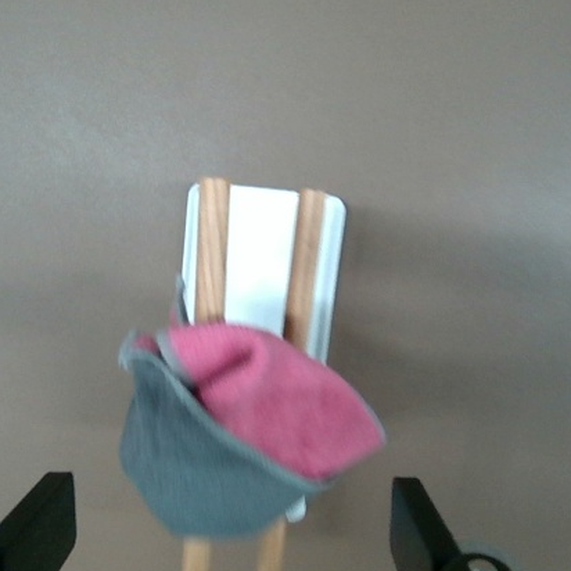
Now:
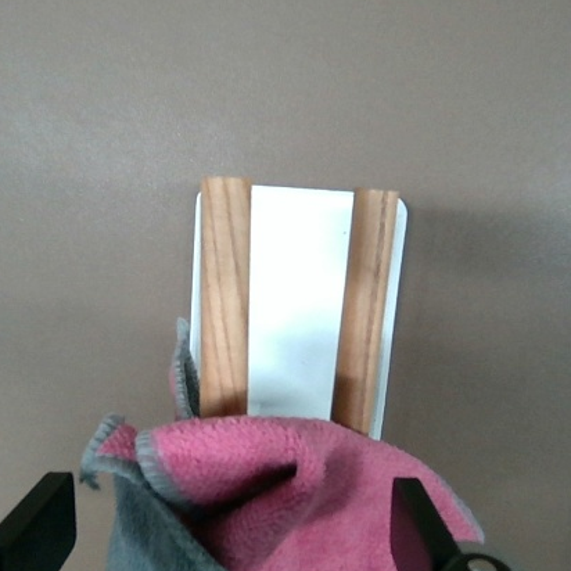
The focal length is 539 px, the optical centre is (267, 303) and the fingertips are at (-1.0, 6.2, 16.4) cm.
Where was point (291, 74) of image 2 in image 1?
[262, 103]
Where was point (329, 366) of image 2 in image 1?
[280, 313]
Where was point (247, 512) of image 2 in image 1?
[222, 383]
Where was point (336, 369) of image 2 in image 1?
[285, 310]
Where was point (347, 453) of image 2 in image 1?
[288, 356]
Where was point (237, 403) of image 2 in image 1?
[218, 319]
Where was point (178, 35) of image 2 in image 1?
[178, 70]
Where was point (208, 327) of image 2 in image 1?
[201, 274]
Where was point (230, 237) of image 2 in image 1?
[217, 216]
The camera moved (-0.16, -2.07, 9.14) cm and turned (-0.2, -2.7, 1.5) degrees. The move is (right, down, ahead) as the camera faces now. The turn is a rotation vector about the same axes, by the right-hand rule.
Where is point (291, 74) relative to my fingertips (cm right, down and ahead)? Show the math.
In image 1: (262, 103)
Lens distortion: small
Without the rotation = (262, 103) rotated by (0.2, 2.7, -1.5) degrees = (282, 101)
Shift in y = 101 - 74 = 27 px
Pixels from centre = 101 - 303 = -202 px
Depth = (focal length · move down - pixels from centre · move ahead) / shift = (539 · (-2.07) - (-202) · 9.14) / 27 = (-1115.73 - (-1846.28)) / 27 = 730.55 / 27 = 27.1 cm
Right of the camera = (x - centre x) · depth / focal length = (291 - 267) · 27.1 / 539 = 1.2 cm
Down from the camera = (y - centre y) · depth / focal length = (74 - 303) · 27.1 / 539 = -11.5 cm
From the fingertips = (right, down, depth) - fingertips = (1.2, -11.5, 27.1) - (-1.0, 6.2, 16.4) = (2.2, -17.7, 10.7) cm
Between the fingers? no
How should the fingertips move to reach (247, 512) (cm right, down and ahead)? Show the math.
In image 1: (222, 383)
Lens distortion: small
Without the rotation = (222, 383) rotated by (0.2, 2.7, -1.5) degrees = (250, 382)
Shift in y = 382 - 512 = -130 px
Pixels from centre = 382 - 303 = 79 px
Depth = (focal length · move down - pixels from centre · move ahead) / shift = (539 · (-2.07) - 79 · 9.14) / (-130) = (-1115.73 - 722.06) / (-130) = -1837.79 / (-130) = 14.1 cm
Right of the camera = (x - centre x) · depth / focal length = (247 - 267) · 14.1 / 539 = -0.5 cm
Down from the camera = (y - centre y) · depth / focal length = (512 - 303) · 14.1 / 539 = 5.5 cm
From the fingertips = (right, down, depth) - fingertips = (-0.5, 5.5, 14.1) - (-1.0, 6.2, 16.4) = (0.5, -0.7, -2.3) cm
Between the fingers? yes
